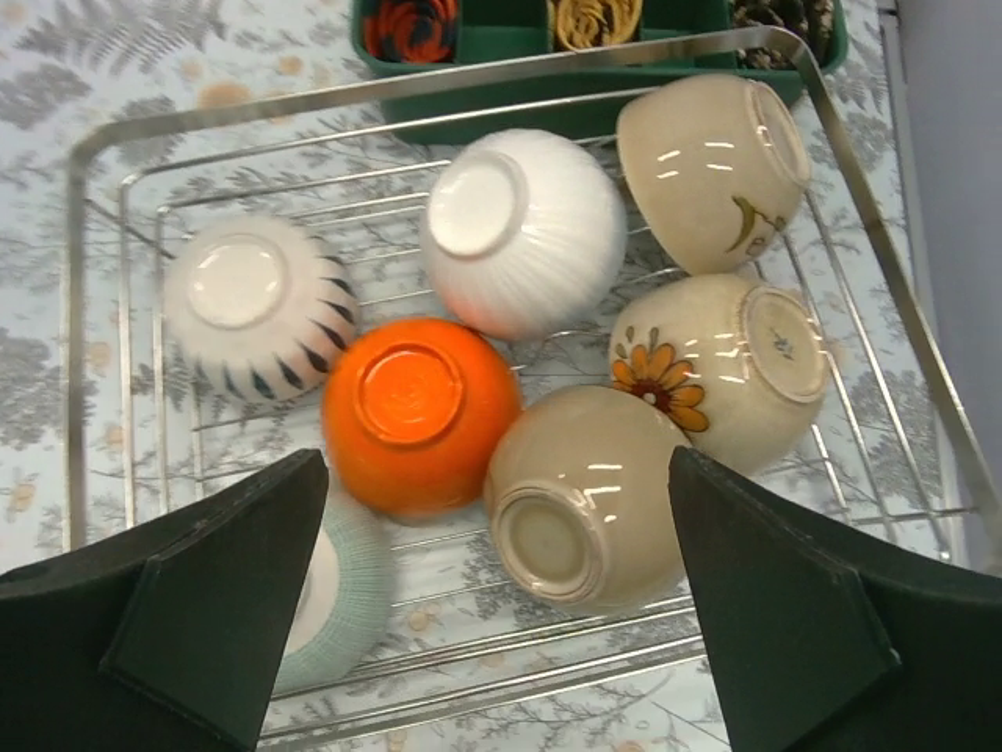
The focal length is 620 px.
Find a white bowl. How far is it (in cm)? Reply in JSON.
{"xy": [523, 227], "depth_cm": 29.4}
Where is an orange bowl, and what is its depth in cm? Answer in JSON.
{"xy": [423, 400], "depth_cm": 30.6}
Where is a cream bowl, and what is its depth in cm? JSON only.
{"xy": [722, 351], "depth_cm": 27.9}
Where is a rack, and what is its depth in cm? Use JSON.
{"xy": [182, 442], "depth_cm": 38.0}
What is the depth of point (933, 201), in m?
0.462
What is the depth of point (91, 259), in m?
0.414
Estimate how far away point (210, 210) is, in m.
0.426
